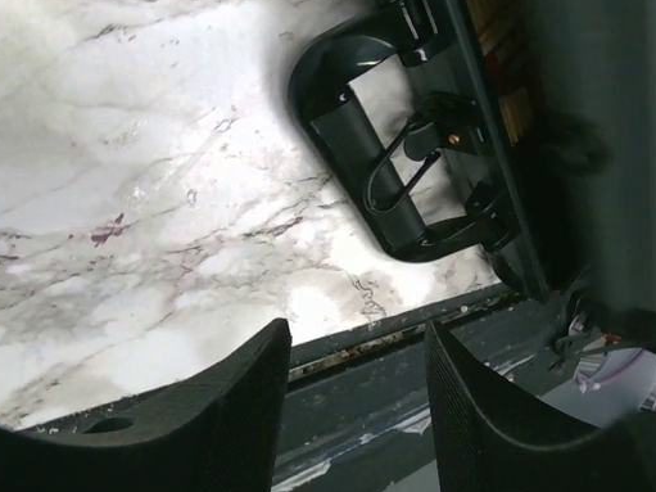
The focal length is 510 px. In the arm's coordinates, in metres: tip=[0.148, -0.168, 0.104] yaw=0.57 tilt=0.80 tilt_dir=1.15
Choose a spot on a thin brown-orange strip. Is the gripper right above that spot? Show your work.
Thin brown-orange strip: pixel (488, 22)
Where the gripper would land: (216, 233)
Error right in the picture: about 0.128 m
Error up in the picture: about 0.079 m
Picture right, in the arm's axes = (cos(yaw), sin(yaw)) = (cos(0.57), sin(0.57)) = (0.842, 0.540)
Picture up, in the arm's axes = (-sin(yaw), cos(yaw)) = (-0.540, 0.842)
Move = error right * picture right + error up * picture up = 0.128 * (0.842, 0.540) + 0.079 * (-0.540, 0.842) = (0.065, 0.136) m
New position = tip + move = (0.148, -0.168) + (0.065, 0.136) = (0.213, -0.032) m
Length of the move = sqrt(0.065^2 + 0.136^2) = 0.151 m
Lined up (within 0.02 m)? 0.151 >= 0.02, so no
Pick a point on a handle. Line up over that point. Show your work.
Handle: pixel (362, 144)
Where the gripper would land: (216, 233)
Error right in the picture: about 0.062 m
Error up in the picture: about 0.032 m
Picture right, in the arm's axes = (cos(yaw), sin(yaw)) = (cos(0.57), sin(0.57)) = (0.842, 0.540)
Picture up, in the arm's axes = (-sin(yaw), cos(yaw)) = (-0.540, 0.842)
Move = error right * picture right + error up * picture up = 0.062 * (0.842, 0.540) + 0.032 * (-0.540, 0.842) = (0.035, 0.060) m
New position = tip + move = (0.148, -0.168) + (0.035, 0.060) = (0.183, -0.108) m
Length of the move = sqrt(0.035^2 + 0.060^2) = 0.069 m
Lined up before the move (within 0.02 m)? 0.069 >= 0.02, so no
